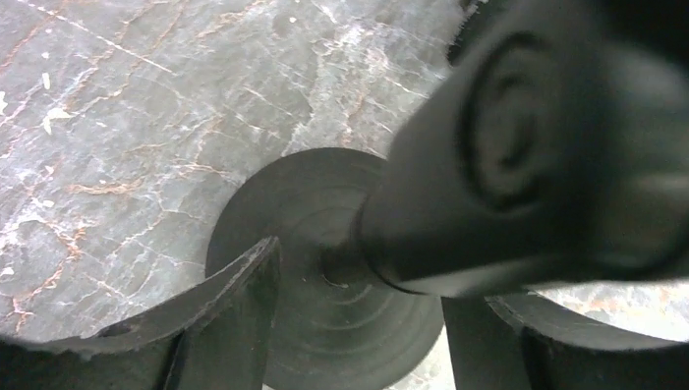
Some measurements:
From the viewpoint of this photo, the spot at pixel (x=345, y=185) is 207 millimetres away.
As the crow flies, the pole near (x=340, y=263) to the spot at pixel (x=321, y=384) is 56 millimetres.
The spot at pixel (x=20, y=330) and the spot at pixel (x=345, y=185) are 150 millimetres apart.
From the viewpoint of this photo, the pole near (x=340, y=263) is 166 millimetres away.
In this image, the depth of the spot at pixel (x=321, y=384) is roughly 180 millimetres.
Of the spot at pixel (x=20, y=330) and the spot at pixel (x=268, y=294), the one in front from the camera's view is the spot at pixel (x=268, y=294).
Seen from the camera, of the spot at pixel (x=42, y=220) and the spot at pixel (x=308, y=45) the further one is the spot at pixel (x=308, y=45).
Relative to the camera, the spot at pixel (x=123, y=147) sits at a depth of 202 millimetres.
